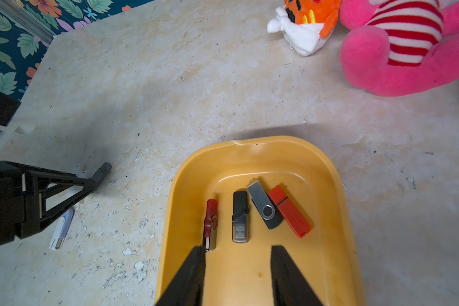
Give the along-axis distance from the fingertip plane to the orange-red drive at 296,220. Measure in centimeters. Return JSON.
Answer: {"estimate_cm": 8.4}
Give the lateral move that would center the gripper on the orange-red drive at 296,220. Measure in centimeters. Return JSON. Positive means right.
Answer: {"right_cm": 7.0}
